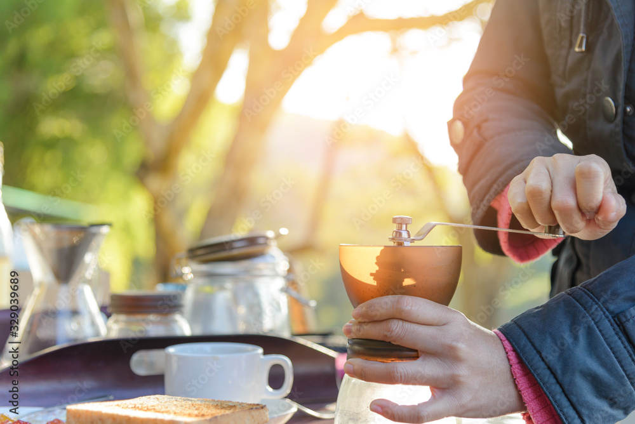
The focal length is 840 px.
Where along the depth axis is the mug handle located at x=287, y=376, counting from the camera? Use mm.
721

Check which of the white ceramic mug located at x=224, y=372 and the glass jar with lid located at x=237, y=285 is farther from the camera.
glass jar with lid

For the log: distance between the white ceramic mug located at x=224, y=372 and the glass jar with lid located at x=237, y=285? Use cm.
31.3

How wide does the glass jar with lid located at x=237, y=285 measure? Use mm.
121

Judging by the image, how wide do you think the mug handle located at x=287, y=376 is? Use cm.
2.4

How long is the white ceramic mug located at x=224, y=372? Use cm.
10.5

